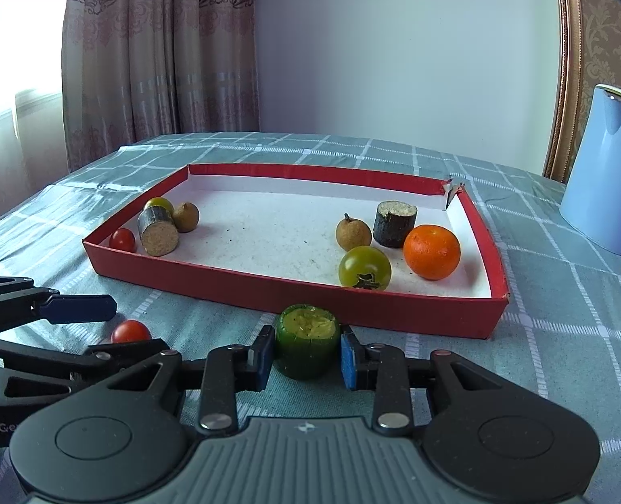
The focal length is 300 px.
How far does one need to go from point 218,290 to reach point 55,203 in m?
0.409

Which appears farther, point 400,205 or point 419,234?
point 400,205

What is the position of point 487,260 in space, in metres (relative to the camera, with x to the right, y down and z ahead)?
(0.131, 0.006, 0.197)

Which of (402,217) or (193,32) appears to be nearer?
(402,217)

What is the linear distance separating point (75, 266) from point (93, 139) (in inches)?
32.26

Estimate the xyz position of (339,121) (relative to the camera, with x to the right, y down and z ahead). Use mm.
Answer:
(118, -526, 1135)

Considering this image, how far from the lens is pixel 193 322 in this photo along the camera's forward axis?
17.9 cm

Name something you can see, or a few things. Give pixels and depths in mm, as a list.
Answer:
- teal tablecloth (551,315): 178 mm
- red shallow cardboard tray (381,311): 162 mm
- green cut stub (307,339): 123 mm

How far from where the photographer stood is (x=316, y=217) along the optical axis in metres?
0.290

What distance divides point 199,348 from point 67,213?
0.334 m

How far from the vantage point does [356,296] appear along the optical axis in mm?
159

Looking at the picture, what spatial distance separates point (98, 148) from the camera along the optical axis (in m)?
0.780

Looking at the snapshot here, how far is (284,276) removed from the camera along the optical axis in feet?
0.708

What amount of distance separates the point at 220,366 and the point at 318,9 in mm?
1300

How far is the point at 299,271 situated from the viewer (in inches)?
8.75

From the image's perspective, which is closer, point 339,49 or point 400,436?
point 400,436

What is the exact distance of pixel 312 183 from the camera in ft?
1.067

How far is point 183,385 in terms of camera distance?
79 millimetres
